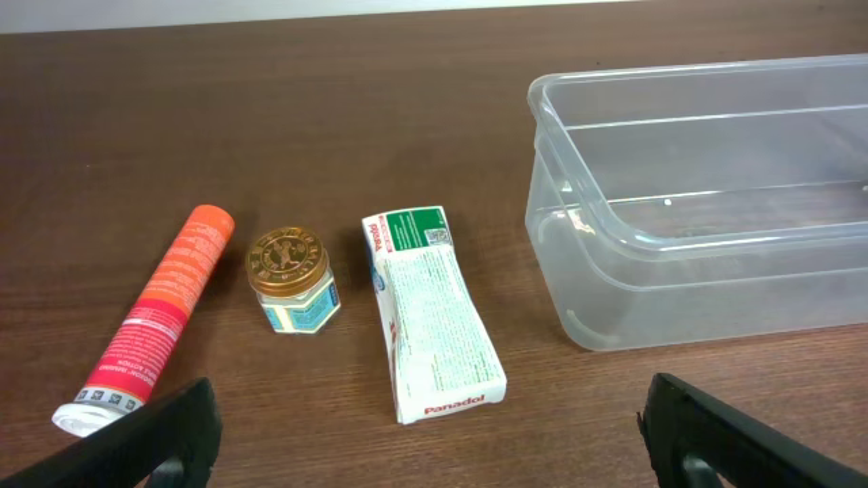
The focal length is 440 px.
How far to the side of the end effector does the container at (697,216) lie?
right by 0.187 metres
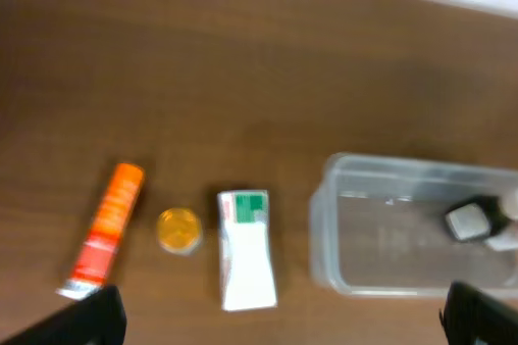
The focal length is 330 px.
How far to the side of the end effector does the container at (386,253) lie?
right by 0.123 metres
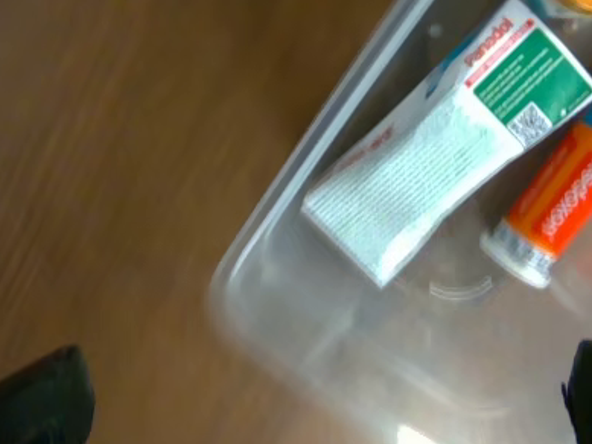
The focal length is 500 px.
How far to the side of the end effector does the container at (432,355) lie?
right by 0.054 metres
